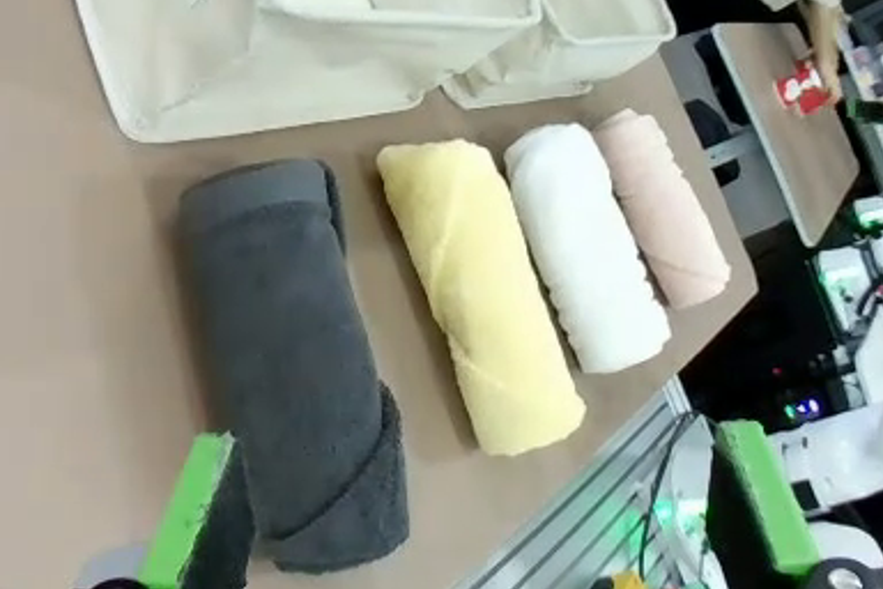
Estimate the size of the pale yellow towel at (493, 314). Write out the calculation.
Physical size ≈ 21.0 cm
Endpoints: (430, 146), (542, 445)
Size in pixels = √((542 − 430)² + (445 − 146)²) = 319 px
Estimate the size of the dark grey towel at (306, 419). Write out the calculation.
Physical size ≈ 20.0 cm
Endpoints: (238, 171), (347, 566)
Size in pixels = √((347 − 238)² + (566 − 171)²) = 410 px
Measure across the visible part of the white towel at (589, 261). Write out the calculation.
Physical size ≈ 20.7 cm
Endpoints: (536, 129), (630, 364)
Size in pixels = √((630 − 536)² + (364 − 129)²) = 253 px
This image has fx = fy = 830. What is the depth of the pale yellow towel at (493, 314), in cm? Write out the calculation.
Distance = focal length × physical size ÷ size in pixels = 830 × 21.0 ÷ 319 = 54.6 cm
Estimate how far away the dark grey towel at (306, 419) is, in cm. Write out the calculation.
Distance = focal length × physical size ÷ size in pixels = 830 × 20.0 ÷ 410 = 40.5 cm
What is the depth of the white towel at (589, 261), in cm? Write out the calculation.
Distance = focal length × physical size ÷ size in pixels = 830 × 20.7 ÷ 253 = 67.9 cm
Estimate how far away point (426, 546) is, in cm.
49.1
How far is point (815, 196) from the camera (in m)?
2.102
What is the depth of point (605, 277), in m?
0.659
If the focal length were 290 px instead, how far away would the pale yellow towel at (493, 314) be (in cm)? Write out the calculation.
Distance = focal length × physical size ÷ size in pixels = 290 × 21.0 ÷ 319 = 19.1 cm
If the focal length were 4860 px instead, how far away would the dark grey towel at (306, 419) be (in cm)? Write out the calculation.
Distance = focal length × physical size ÷ size in pixels = 4860 × 20.0 ÷ 410 = 237.1 cm
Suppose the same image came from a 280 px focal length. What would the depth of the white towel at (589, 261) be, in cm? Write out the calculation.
Distance = focal length × physical size ÷ size in pixels = 280 × 20.7 ÷ 253 = 22.9 cm
